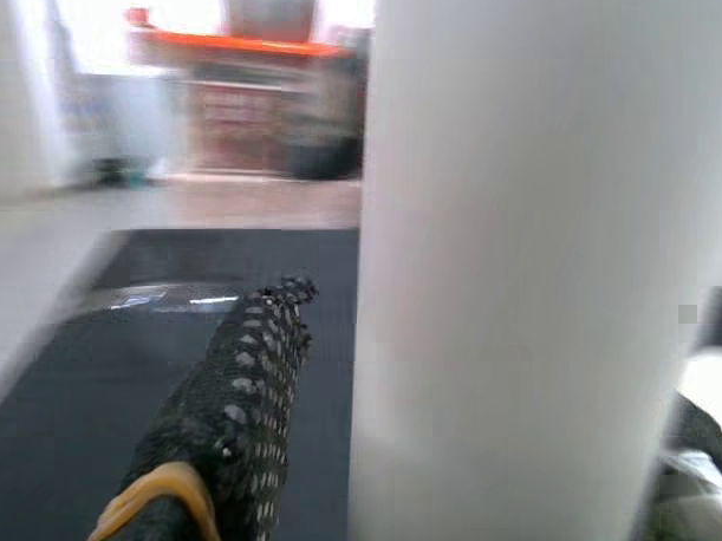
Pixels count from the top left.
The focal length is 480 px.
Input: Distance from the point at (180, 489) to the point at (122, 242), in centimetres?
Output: ~67.8 centimetres
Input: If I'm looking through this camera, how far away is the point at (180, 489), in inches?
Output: Roughly 2.2 inches from the viewpoint.
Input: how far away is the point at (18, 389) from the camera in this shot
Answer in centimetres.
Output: 37.8 centimetres, roughly.
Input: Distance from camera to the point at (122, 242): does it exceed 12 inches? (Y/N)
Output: Y
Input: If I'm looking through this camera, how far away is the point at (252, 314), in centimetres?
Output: 7.7 centimetres, roughly.
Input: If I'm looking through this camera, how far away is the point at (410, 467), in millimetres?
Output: It's about 61 millimetres away.
